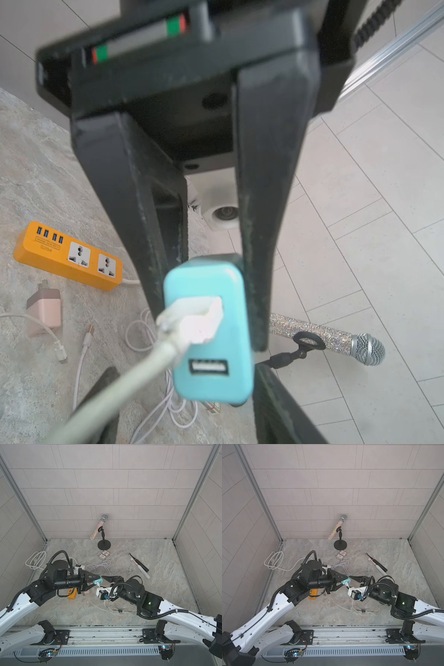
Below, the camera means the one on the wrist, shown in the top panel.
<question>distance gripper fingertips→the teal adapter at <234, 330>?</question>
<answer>Something like 36mm.</answer>
